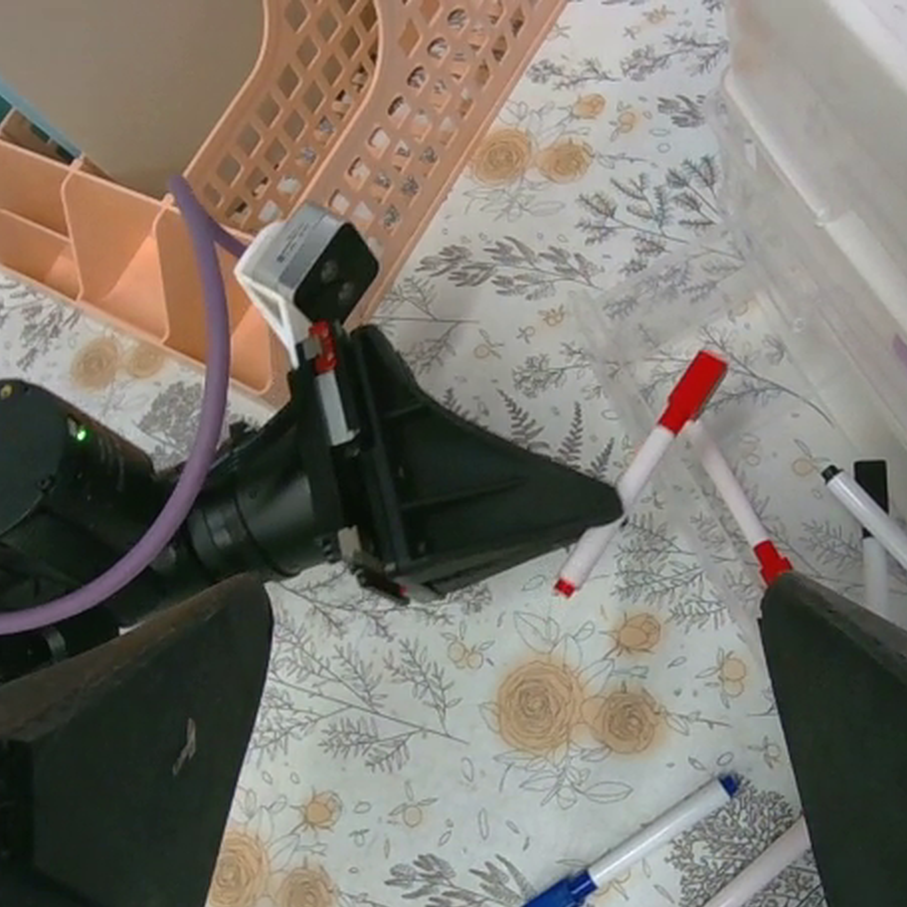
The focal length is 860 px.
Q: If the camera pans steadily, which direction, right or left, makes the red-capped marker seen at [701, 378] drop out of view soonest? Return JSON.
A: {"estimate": "left"}
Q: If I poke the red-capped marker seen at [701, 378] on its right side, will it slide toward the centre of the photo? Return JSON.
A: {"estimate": "yes"}
